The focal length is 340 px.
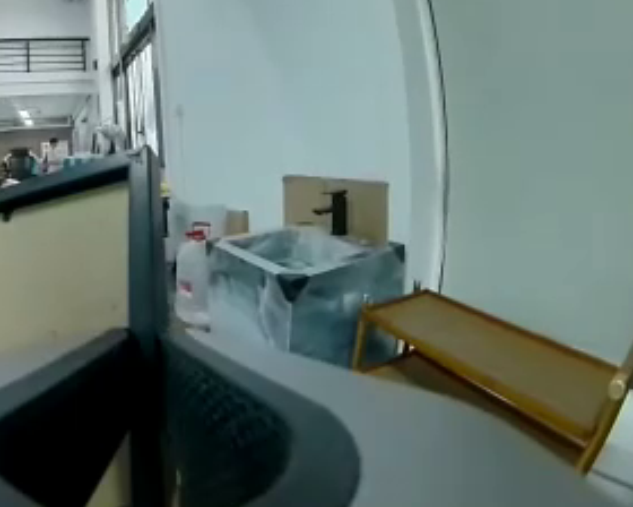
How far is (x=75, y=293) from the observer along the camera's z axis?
0.356 feet

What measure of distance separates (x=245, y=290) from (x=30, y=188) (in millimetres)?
1028

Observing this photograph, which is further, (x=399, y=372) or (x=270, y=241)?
(x=270, y=241)

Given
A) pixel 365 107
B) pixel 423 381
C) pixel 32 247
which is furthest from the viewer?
pixel 365 107

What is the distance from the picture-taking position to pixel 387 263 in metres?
1.218

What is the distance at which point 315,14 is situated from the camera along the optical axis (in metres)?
1.310

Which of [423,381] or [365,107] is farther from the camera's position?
[365,107]

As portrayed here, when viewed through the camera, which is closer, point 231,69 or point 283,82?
point 283,82

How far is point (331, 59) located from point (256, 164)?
2.438ft

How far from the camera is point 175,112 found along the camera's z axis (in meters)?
2.549

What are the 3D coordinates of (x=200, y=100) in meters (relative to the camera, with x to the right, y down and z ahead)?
(-0.780, -1.098, 2.212)

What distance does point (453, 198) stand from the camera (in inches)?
54.68

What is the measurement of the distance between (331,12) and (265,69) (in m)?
0.509

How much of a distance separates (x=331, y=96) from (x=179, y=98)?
1668 mm

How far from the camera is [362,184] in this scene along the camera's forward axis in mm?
1362

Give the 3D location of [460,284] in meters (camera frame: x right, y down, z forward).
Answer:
(0.559, 0.128, 1.452)

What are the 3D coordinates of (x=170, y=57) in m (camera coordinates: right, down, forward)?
(-1.136, -1.668, 2.413)

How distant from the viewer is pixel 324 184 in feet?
4.971

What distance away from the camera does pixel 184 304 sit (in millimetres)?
1834

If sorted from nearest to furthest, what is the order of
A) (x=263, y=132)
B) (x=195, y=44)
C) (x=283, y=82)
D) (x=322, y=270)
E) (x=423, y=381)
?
(x=322, y=270), (x=423, y=381), (x=283, y=82), (x=263, y=132), (x=195, y=44)

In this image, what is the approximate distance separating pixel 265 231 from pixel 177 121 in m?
1.766

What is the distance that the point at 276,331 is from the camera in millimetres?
1033

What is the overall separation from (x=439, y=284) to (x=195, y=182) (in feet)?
6.044
